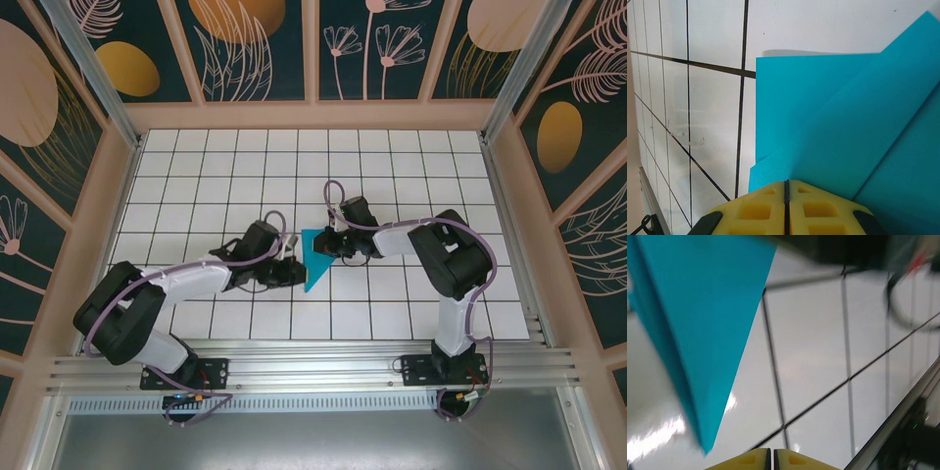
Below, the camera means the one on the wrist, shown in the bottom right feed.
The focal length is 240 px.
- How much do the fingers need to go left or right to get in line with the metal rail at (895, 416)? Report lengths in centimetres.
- 19.0 centimetres to the right.
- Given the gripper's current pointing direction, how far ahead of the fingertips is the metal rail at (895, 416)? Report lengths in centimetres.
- Roughly 22.8 centimetres.
